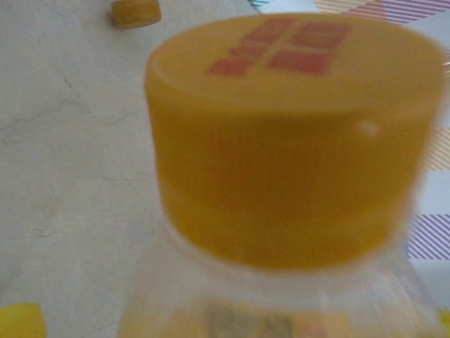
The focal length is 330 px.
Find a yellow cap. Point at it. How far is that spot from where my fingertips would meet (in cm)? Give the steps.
Where the fingertips would meet: pixel (209, 320), depth ~ 9.3 cm
Yellow cap: pixel (138, 11), depth ~ 26.6 cm
Ahead = object depth - fingertip depth = 26.6 - 9.3 = 17.3 cm
Right of the fingertips ~ -5.7 cm
Down from the fingertips ~ -18.3 cm
Straight-line distance = sqrt(ahead**2 + right**2 + down**2) = sqrt(17.3**2 + (-5.7)**2 + (-18.3)**2) = 25.8 cm
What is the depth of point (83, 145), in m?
0.258
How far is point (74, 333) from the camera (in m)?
0.244
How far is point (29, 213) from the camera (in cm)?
22.2
